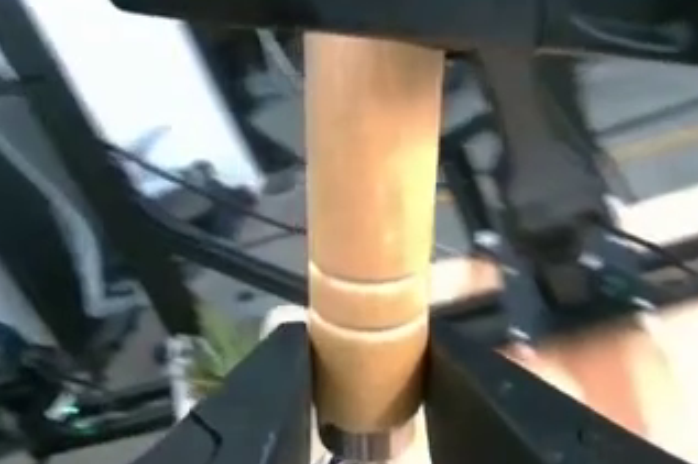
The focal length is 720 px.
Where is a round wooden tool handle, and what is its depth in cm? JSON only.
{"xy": [371, 75], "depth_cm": 8.3}
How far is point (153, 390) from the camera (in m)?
0.841
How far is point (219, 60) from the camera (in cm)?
351.2
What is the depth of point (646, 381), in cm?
56.1
